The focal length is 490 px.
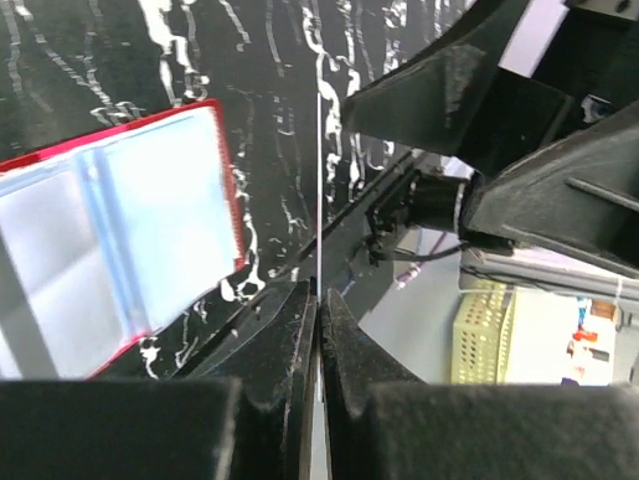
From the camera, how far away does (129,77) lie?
0.719ft

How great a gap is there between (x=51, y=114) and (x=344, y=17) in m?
0.252

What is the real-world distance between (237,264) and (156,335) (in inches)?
2.47

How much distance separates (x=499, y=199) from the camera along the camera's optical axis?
15.0 cm

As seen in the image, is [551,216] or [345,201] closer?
[551,216]

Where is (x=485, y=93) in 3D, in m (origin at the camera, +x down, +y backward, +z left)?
(-0.071, -0.232, -0.081)

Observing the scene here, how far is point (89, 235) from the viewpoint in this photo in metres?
0.203

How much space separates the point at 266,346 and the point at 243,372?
1.4 centimetres

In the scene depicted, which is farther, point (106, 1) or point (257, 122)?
point (257, 122)

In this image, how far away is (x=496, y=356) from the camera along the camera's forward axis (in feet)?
2.703

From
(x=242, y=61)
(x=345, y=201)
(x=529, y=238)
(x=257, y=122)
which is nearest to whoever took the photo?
(x=529, y=238)

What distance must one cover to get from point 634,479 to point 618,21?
0.227 metres

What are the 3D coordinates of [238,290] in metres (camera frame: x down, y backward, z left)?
(0.033, -0.317, 0.052)

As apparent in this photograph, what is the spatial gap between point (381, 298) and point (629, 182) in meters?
0.383

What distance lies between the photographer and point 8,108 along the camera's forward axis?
17.7 centimetres

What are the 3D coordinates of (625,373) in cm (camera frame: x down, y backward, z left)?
(25.0, -89.8, -57.1)

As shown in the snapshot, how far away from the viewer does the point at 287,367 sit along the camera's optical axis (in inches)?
3.20

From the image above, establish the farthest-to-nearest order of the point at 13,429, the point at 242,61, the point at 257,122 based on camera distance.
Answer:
the point at 257,122 → the point at 242,61 → the point at 13,429

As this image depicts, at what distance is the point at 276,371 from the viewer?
0.262ft

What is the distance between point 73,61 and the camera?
7.69 inches

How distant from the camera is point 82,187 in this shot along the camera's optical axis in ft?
0.646

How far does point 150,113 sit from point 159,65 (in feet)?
0.078

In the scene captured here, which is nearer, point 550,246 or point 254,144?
point 550,246
